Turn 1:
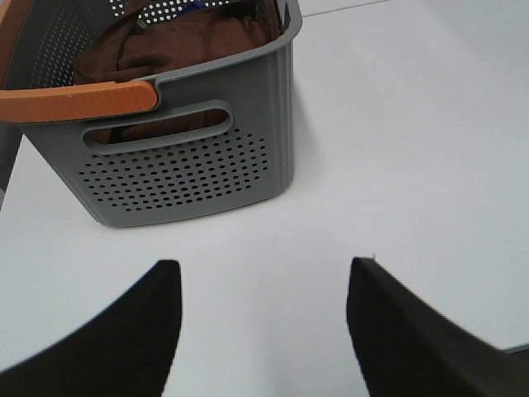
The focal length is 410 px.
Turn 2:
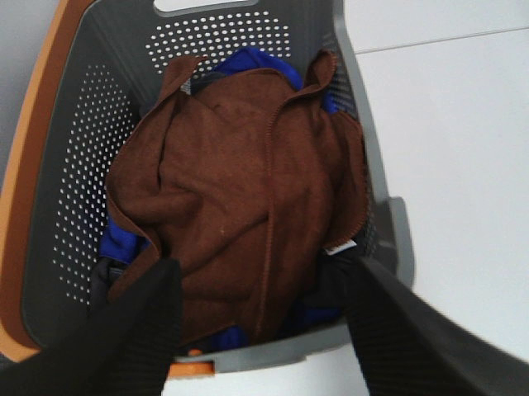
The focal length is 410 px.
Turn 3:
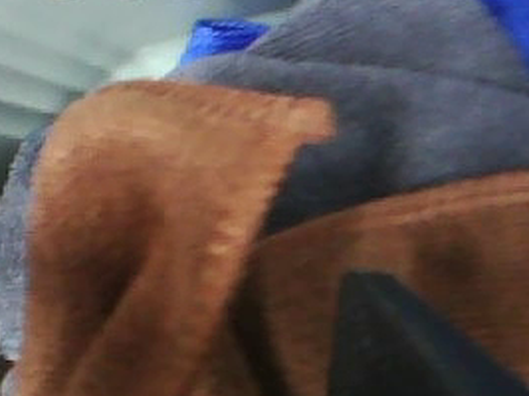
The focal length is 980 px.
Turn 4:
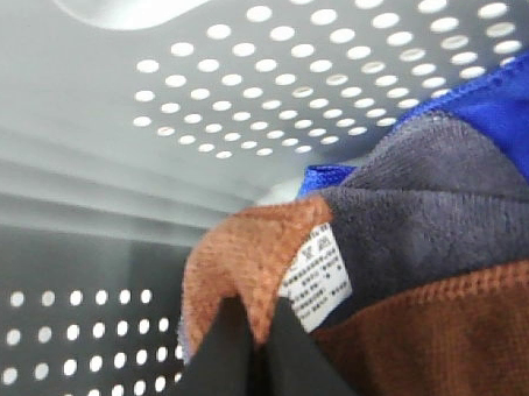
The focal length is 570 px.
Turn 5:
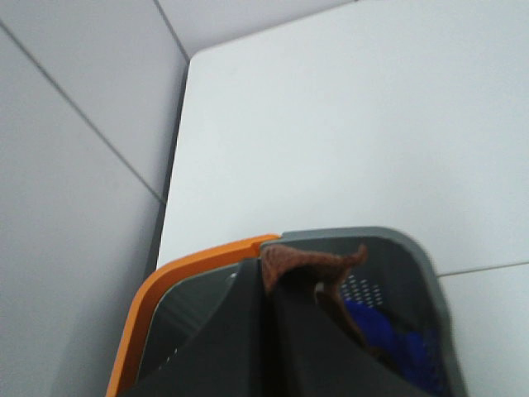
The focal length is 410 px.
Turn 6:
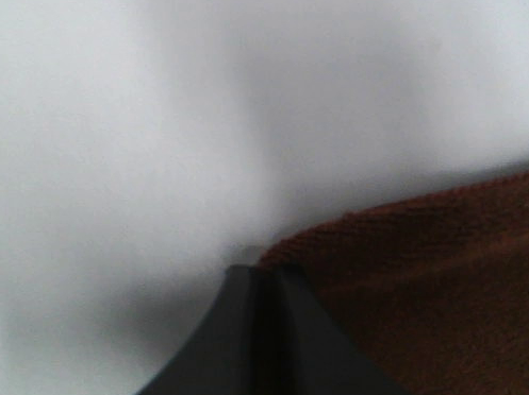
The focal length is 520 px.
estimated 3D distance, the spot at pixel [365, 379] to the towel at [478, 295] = 0.060m
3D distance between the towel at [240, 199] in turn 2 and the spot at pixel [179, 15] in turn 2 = 0.245m
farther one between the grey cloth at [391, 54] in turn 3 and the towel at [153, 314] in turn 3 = The grey cloth
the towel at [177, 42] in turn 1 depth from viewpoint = 0.445m
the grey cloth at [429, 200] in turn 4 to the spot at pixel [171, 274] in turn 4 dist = 0.101m
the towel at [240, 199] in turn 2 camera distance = 0.337m
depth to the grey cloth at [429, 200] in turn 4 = 0.156m
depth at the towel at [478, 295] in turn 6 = 0.124m
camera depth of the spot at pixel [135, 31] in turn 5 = 0.748m
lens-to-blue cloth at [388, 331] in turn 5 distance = 0.406m
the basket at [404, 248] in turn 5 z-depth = 0.313m
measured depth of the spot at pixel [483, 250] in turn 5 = 0.496m
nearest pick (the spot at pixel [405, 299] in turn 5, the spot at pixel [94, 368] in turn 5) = The spot at pixel [405, 299] in turn 5
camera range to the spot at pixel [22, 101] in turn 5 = 0.478m
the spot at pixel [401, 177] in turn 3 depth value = 0.165m
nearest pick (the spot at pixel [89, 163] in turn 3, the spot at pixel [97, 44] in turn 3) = The spot at pixel [89, 163] in turn 3
